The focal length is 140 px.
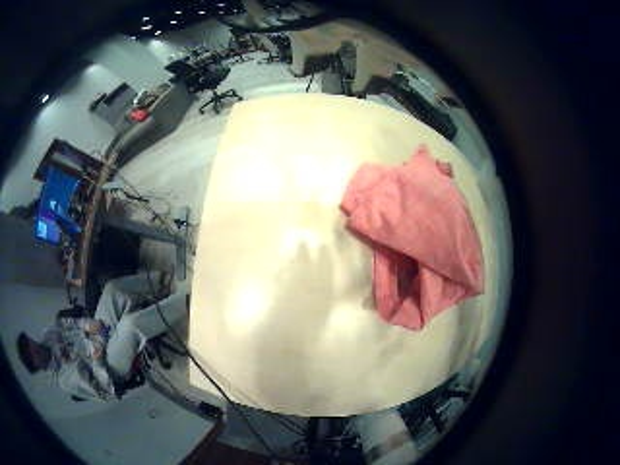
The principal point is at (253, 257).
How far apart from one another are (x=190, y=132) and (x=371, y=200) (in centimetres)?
249.5

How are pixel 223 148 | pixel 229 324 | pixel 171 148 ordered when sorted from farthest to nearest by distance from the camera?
pixel 171 148
pixel 223 148
pixel 229 324

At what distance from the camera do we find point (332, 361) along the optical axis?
6.73 inches

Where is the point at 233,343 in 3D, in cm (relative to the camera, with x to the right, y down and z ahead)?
(-3.3, 14.4, 21.9)

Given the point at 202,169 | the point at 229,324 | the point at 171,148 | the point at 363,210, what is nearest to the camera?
the point at 363,210

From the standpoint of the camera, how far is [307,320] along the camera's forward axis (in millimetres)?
192

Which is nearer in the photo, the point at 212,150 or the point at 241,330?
the point at 241,330

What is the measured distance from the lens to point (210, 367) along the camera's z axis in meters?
0.226

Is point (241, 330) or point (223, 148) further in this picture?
point (223, 148)

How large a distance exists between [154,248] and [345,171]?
1.691 metres

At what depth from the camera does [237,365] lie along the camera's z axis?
21.2cm

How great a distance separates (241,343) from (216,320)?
58mm

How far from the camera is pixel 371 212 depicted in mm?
144

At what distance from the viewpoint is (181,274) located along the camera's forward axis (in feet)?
3.772

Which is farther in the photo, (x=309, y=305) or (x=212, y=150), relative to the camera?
(x=212, y=150)

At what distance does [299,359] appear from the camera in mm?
186

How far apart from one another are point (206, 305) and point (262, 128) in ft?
1.304

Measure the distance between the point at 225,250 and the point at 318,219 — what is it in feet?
0.521

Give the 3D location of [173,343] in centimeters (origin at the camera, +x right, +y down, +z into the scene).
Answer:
(-71.6, 77.2, 107.4)

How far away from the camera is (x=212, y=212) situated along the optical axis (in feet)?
0.868

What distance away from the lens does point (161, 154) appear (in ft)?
5.585

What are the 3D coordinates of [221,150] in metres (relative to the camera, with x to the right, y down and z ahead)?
(-0.074, -0.253, 0.286)

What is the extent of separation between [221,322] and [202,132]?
227.0 centimetres
